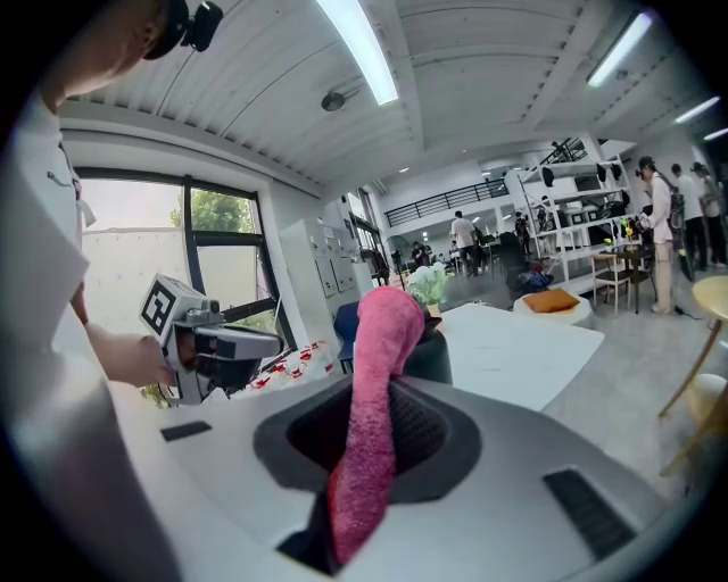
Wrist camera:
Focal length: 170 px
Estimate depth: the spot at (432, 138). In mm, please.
2071mm.
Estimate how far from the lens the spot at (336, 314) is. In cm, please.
193.0cm.
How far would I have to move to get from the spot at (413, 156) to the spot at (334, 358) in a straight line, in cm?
307.5cm.
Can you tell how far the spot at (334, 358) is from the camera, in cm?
187.0cm.
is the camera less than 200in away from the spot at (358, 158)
Yes.
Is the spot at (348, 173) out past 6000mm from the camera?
No.
